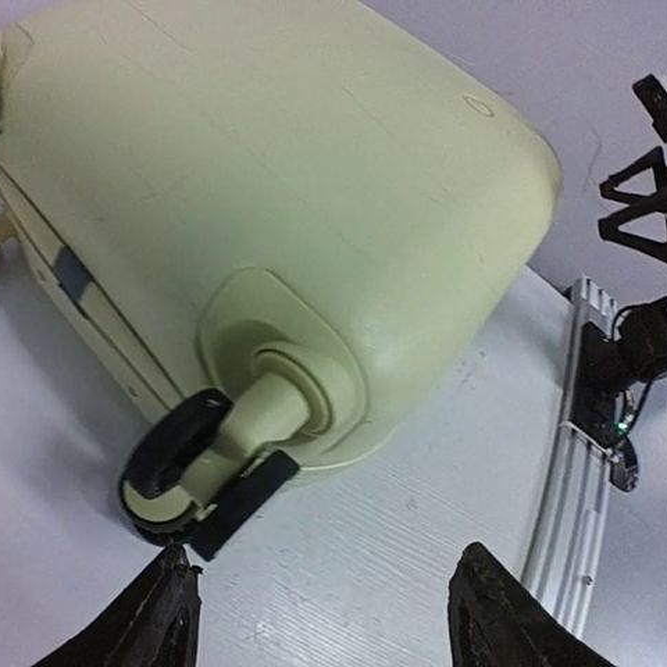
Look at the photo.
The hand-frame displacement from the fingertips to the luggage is 2.0 cm left, 4.9 cm up and 13.2 cm forward.
